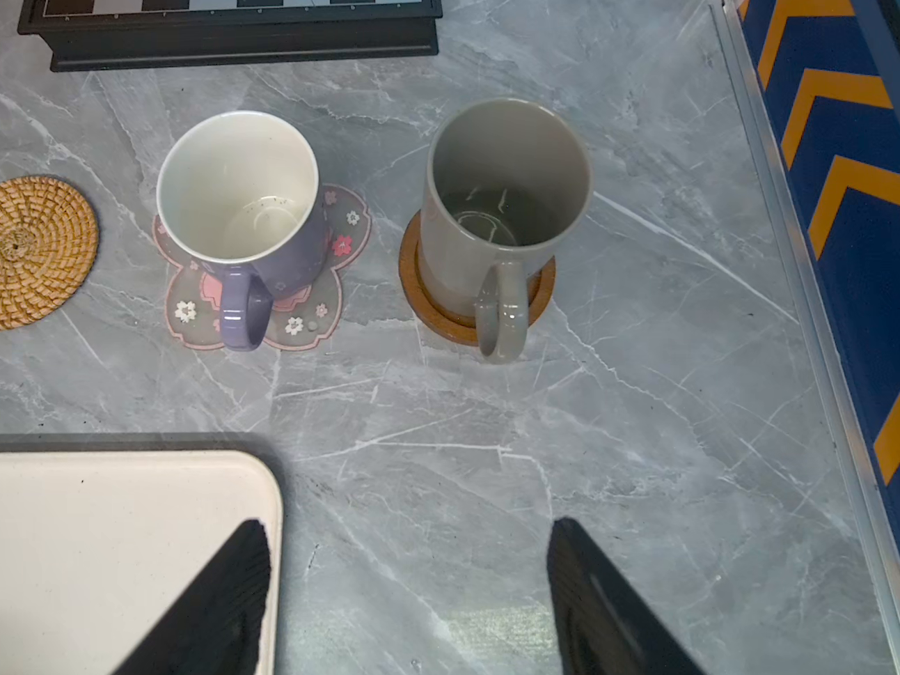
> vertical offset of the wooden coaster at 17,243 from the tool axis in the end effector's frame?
Down by 41 millimeters
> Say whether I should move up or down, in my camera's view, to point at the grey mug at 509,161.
Up
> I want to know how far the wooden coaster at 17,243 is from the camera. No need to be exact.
About 327 millimeters
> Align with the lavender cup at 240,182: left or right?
Left
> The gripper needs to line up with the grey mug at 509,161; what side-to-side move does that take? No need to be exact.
Right by 63 millimeters
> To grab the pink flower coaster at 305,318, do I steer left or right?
Left
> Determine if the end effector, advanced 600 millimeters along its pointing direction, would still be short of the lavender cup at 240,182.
No
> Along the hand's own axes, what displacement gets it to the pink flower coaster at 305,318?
Left by 66 millimeters; down by 81 millimeters; forward by 213 millimeters
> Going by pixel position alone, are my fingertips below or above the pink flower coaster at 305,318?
Below
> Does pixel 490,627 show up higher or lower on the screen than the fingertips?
Lower
